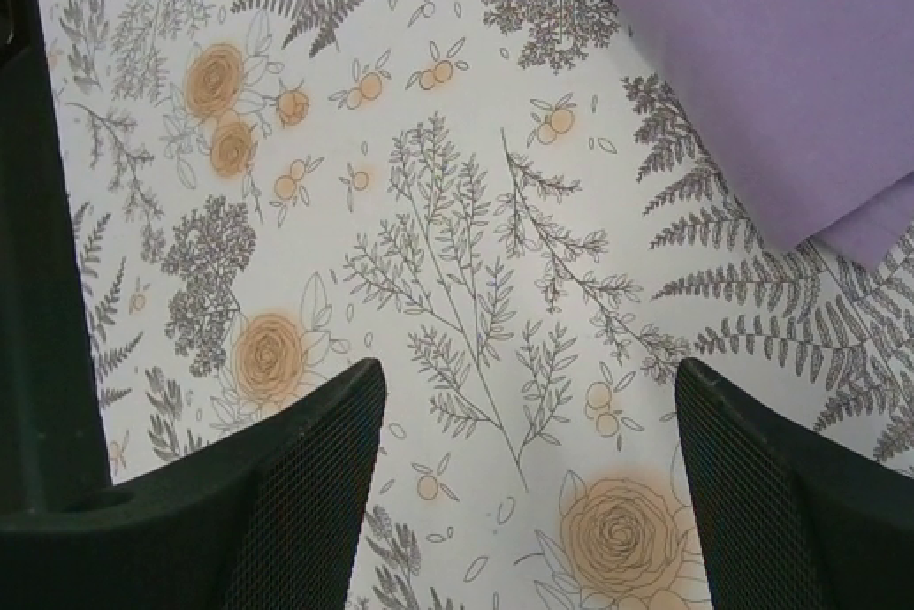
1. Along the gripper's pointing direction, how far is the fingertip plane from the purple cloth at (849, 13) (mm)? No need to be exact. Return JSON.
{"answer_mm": 115}
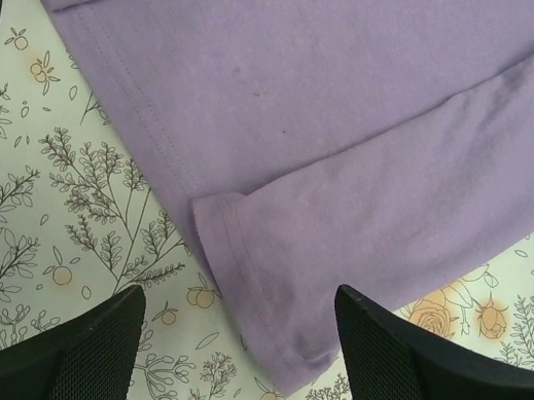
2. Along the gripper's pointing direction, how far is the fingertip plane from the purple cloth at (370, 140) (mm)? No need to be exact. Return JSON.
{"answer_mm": 95}
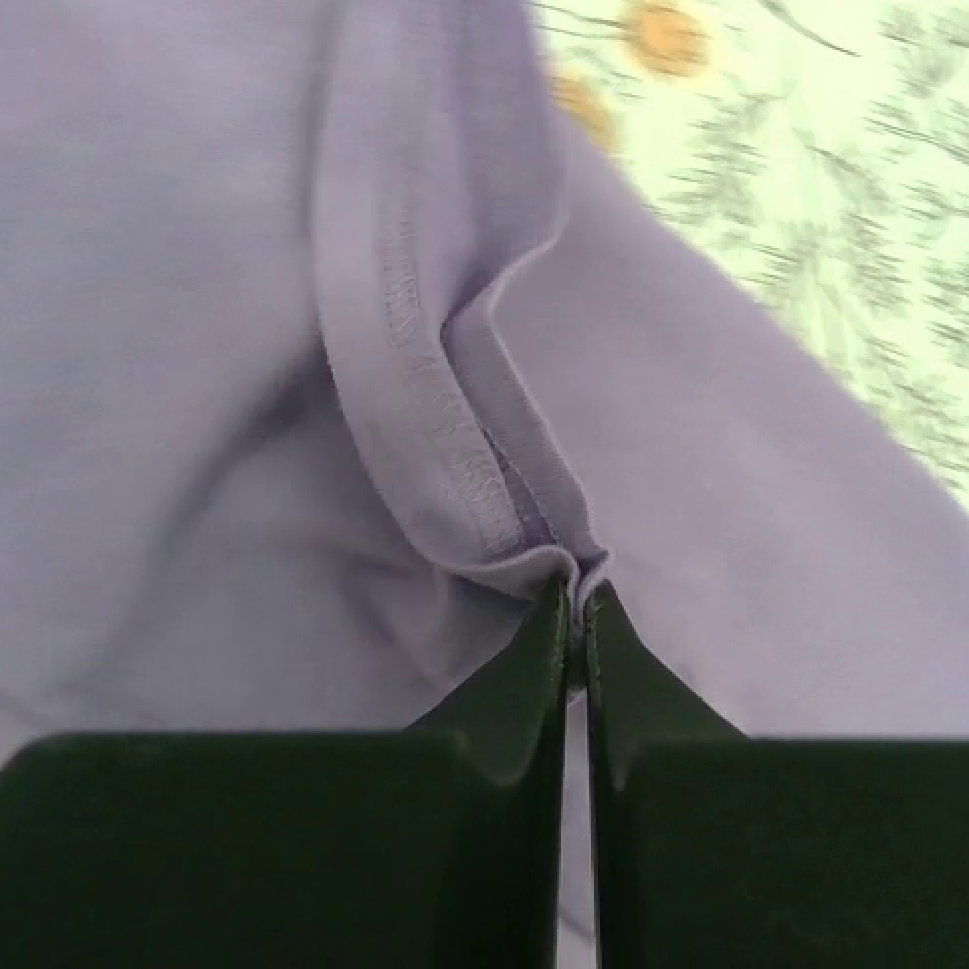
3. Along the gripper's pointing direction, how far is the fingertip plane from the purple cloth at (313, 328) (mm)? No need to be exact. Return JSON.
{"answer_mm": 44}
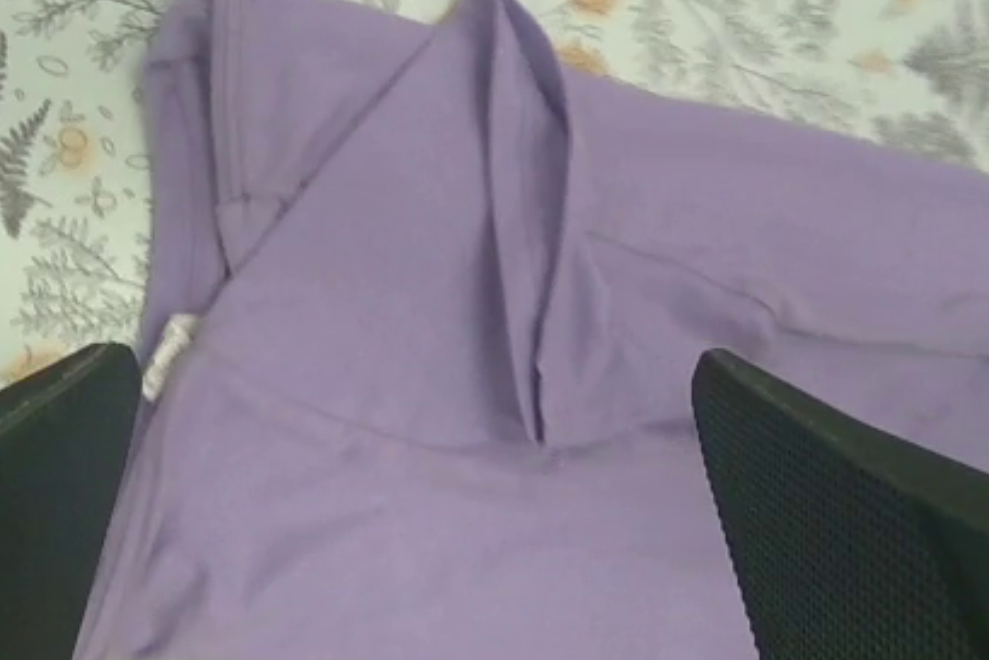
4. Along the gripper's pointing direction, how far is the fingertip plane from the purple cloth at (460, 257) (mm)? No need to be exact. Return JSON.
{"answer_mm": 153}
